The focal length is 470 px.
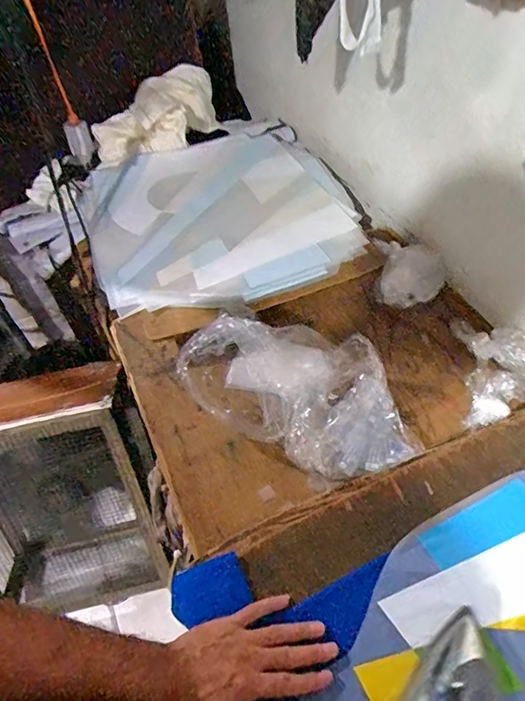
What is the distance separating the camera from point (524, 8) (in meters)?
0.559

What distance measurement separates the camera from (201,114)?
1163 mm

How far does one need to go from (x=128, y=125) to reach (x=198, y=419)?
2.546ft

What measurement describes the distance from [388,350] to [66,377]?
2.519 ft

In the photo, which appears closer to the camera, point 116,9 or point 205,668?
point 205,668

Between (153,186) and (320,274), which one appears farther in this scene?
(153,186)

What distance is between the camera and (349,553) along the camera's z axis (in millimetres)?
569

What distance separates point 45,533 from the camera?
52.19 inches

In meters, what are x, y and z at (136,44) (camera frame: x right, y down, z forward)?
(-0.283, -0.689, 1.057)

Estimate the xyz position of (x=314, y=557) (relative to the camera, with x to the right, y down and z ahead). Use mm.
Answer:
(64, 252, 574)

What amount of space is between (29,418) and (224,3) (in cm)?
126.2

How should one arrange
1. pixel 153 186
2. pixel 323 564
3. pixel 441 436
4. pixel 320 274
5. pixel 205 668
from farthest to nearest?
pixel 153 186 → pixel 320 274 → pixel 441 436 → pixel 323 564 → pixel 205 668

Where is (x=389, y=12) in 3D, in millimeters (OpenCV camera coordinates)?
(206, -549, 763)

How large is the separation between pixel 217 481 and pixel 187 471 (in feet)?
0.156

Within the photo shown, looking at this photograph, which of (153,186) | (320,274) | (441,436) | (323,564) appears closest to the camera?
(323,564)

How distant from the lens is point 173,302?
0.824m

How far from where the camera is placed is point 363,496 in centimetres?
61.9

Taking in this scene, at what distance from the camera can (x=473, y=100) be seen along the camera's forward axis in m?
0.710

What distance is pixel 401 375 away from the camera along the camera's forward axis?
30.89 inches

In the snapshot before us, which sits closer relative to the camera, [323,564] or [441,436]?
[323,564]

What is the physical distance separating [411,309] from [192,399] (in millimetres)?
415

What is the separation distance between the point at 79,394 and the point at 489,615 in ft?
2.980

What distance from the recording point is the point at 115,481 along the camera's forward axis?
4.355 ft
